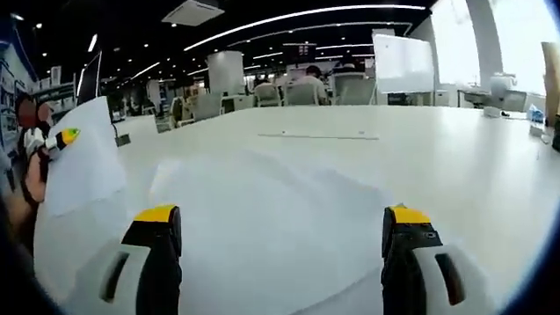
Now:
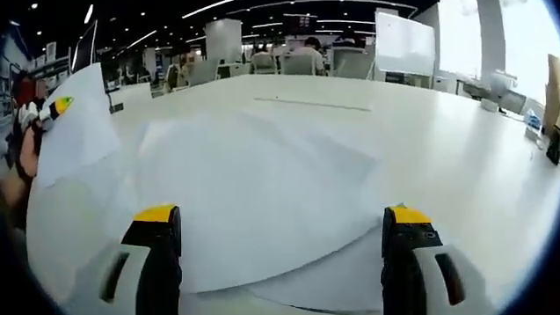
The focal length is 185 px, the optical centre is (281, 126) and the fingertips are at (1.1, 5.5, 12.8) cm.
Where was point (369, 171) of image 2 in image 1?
[375, 203]
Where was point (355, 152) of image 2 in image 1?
[363, 185]
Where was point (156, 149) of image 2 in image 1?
[165, 188]
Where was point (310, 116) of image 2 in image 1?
[318, 151]
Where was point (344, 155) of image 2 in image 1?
[352, 189]
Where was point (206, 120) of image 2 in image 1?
[215, 159]
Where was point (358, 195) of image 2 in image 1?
[364, 231]
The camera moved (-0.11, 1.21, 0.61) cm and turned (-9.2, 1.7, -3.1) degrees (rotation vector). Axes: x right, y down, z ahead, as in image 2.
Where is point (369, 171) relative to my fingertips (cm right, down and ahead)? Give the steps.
Match in image 1: (375, 203)
Lens distortion: too large to triangulate
Estimated depth: about 16.5 cm
Right of the camera: about 8.7 cm
Down from the camera: about 4.4 cm
From the fingertips = (right, down, depth) - fingertips = (8.7, 4.4, 16.5) - (1.1, 5.5, 12.8) = (7.6, -1.1, 3.7) cm
Between the fingers? no
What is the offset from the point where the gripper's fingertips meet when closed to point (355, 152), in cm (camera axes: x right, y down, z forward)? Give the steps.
Match in image 1: (363, 185)
Lens distortion: too large to triangulate
Estimated depth: about 19.9 cm
Right of the camera: about 8.5 cm
Down from the camera: about 3.0 cm
From the fingertips = (right, down, depth) - fingertips = (8.5, 3.0, 19.9) - (1.1, 5.5, 12.8) = (7.4, -2.5, 7.1) cm
Between the fingers? no
